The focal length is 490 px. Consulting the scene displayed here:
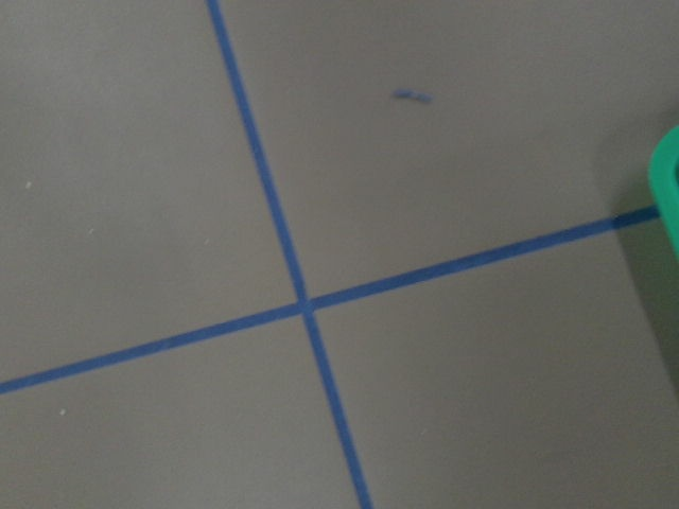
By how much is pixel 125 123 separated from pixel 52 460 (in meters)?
0.30

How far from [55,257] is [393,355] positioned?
0.976ft

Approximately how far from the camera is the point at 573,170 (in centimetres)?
35.4

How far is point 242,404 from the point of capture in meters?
0.40

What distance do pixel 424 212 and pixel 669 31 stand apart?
21.1cm

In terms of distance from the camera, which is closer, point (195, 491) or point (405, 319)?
point (405, 319)

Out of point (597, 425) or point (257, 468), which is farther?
point (257, 468)

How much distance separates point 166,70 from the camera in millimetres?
405

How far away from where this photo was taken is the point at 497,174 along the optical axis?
362 millimetres

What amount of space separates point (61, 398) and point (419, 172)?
1.165ft

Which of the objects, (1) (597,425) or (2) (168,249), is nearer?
(1) (597,425)

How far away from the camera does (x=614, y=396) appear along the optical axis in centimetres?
34.9

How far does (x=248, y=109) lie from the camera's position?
394 mm

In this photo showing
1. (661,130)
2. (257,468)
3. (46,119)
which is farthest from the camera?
(46,119)

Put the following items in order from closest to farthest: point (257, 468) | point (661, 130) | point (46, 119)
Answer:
point (661, 130)
point (257, 468)
point (46, 119)

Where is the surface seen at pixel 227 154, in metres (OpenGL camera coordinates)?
(-0.090, 0.083, -0.397)

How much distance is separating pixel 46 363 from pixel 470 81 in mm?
418

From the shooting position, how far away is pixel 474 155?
1.198ft

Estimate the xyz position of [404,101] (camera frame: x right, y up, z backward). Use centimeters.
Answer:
(4.9, 11.8, -37.3)

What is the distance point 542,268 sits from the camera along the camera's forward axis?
0.36m

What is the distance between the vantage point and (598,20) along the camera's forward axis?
0.35 meters

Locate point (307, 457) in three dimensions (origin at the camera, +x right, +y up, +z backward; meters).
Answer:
(-0.026, -0.157, -0.386)

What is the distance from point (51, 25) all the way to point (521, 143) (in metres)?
0.40
